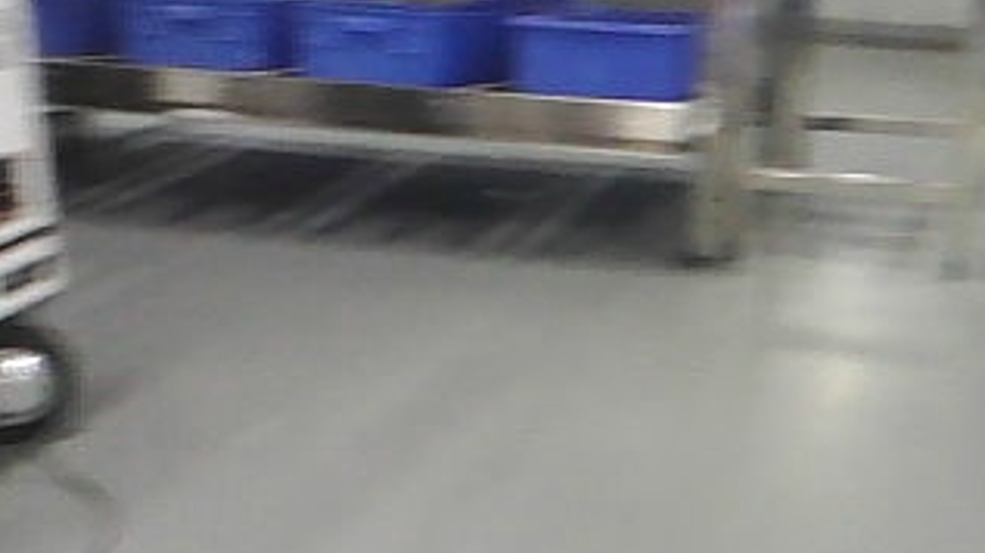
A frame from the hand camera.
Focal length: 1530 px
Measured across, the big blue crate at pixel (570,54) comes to 0.17 meters.
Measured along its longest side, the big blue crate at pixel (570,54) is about 0.37 meters.
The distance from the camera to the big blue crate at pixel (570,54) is 3.04 meters.
